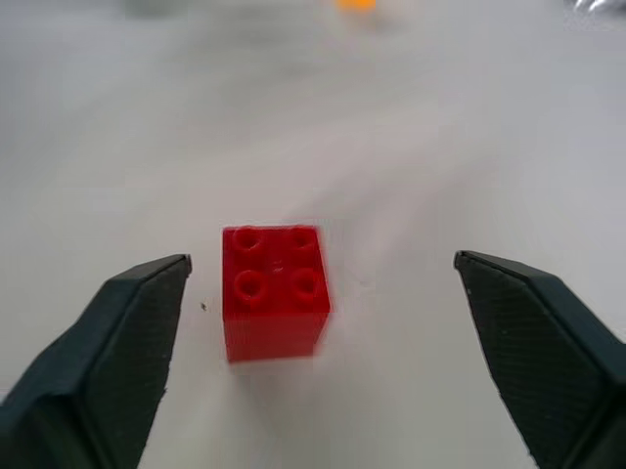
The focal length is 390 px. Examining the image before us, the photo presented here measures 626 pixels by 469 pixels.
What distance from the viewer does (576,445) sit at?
6.1 centimetres

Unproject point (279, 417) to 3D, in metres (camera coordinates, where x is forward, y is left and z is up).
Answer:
(0.124, 0.010, -0.060)

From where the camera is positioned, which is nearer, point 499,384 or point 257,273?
point 499,384

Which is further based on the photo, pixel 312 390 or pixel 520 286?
pixel 312 390

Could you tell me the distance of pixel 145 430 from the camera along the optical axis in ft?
0.233

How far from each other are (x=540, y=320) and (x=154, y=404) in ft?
0.245

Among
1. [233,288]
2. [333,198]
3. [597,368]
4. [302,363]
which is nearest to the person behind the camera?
[597,368]

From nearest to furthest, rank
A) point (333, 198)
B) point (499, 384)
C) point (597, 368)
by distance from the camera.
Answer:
point (597, 368)
point (499, 384)
point (333, 198)

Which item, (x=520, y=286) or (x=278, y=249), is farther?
(x=278, y=249)

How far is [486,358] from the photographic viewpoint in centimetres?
9.0

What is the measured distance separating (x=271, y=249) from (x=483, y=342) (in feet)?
0.211

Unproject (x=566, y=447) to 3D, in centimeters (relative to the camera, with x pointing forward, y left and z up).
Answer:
(6.3, -4.3, -3.6)

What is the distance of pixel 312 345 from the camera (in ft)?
0.426

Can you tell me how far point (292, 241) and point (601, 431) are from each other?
87 mm

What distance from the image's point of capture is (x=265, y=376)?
13.2 centimetres

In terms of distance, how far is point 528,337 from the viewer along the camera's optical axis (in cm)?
7.2

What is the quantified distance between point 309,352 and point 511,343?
0.237 feet

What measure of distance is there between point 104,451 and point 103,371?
0.041ft

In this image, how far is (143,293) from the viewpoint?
0.238 ft

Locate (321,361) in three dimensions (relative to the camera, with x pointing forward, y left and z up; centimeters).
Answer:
(13.7, -0.4, -4.6)

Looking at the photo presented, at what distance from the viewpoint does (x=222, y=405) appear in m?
0.123

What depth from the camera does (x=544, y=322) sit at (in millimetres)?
68
